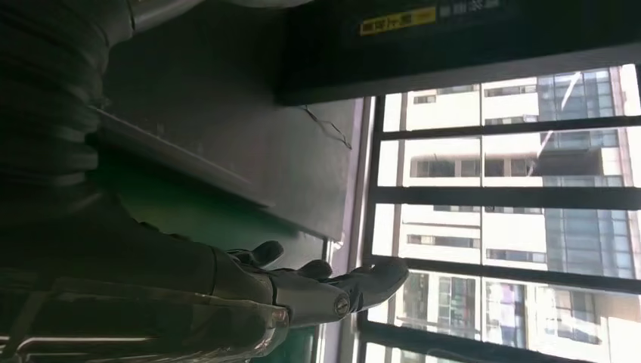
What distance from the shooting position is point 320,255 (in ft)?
2.537
